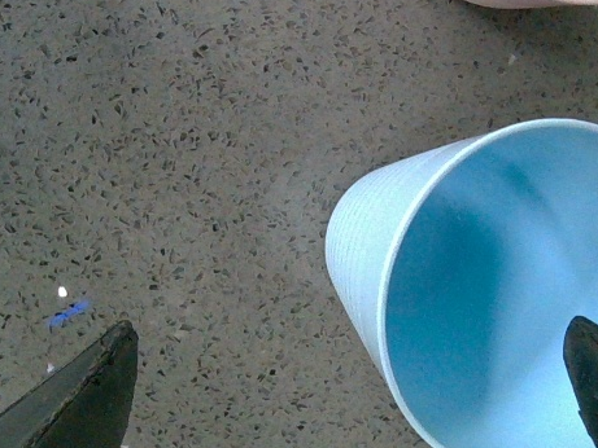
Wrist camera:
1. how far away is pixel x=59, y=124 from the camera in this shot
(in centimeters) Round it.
Along the camera's viewing axis, pixel x=59, y=124 is 16cm out.
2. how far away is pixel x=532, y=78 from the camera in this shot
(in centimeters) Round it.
Along the camera's viewing axis, pixel x=532, y=78 is 20cm out.
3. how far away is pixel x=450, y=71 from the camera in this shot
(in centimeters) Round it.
Along the camera's viewing axis, pixel x=450, y=71 is 19cm out.
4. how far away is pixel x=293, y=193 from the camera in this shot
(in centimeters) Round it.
Along the camera's viewing axis, pixel x=293, y=193 is 18cm out.
